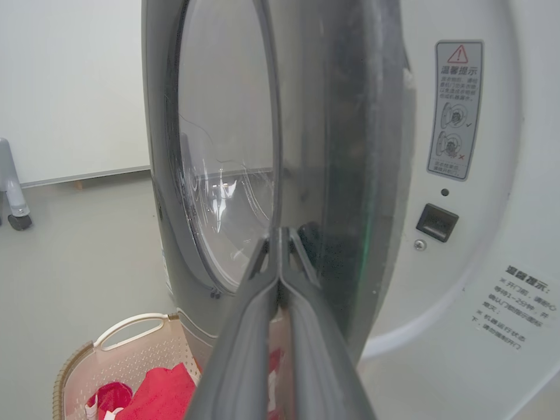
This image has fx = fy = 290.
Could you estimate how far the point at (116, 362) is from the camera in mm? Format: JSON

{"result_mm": 378}

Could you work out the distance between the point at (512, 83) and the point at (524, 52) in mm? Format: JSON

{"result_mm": 15}

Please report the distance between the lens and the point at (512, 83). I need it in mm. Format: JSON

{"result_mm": 161}

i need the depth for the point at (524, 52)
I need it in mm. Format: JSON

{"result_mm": 152}

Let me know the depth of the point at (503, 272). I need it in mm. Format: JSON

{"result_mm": 175}

